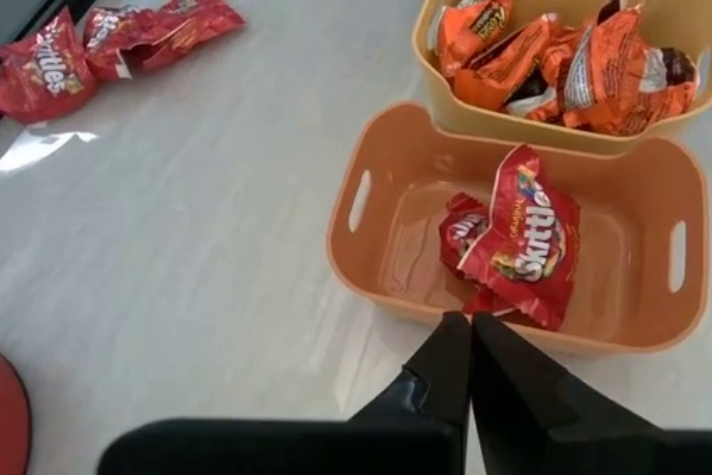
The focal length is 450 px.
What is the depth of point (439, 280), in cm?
24.3
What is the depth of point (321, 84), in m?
0.31
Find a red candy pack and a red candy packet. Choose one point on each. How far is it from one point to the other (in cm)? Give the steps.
Red candy pack: pixel (518, 259), depth ≈ 20.6 cm
Red candy packet: pixel (193, 20), depth ≈ 32.9 cm
Offset across the image ≈ 27.3 cm
Depth offset = 32.9 − 20.6 = 12.3 cm
Distance = √(offset across the image² + depth offset²) = √(27.3² + 12.3²) = 29.9 cm
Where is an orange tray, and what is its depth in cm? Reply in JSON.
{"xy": [640, 190], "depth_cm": 22.5}
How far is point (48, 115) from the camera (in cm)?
31.4
